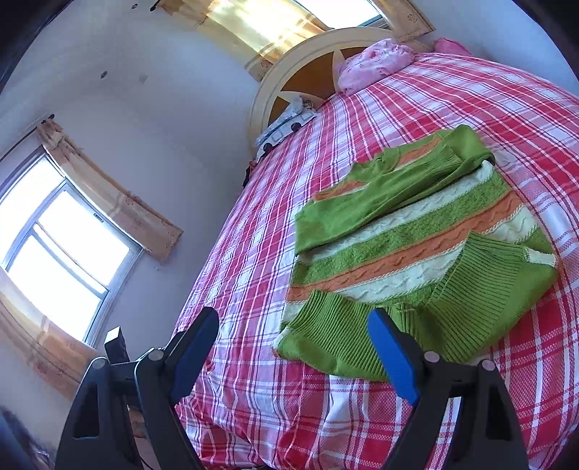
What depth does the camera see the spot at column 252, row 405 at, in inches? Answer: 12.5 inches.
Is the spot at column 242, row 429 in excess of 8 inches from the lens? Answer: Yes.
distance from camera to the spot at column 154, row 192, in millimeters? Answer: 1575 millimeters.
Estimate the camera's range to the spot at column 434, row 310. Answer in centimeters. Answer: 18.6 centimeters.
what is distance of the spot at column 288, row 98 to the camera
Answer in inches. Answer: 60.4 inches.
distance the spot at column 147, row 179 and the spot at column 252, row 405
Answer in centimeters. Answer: 191.2 centimeters.
